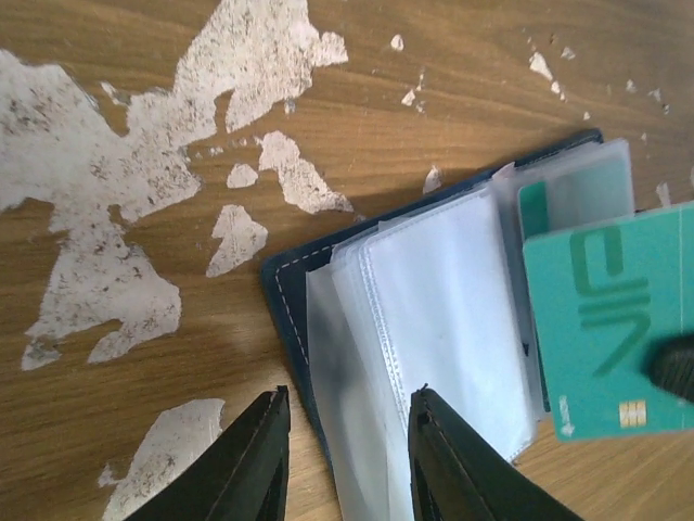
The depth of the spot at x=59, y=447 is 8.9 cm.
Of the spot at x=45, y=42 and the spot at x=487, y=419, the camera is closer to the spot at x=45, y=42.
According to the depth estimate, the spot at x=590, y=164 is 15.0 cm from the camera.
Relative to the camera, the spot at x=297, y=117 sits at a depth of 11.1 cm.
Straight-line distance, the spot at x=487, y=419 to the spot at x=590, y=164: 9.6 cm.
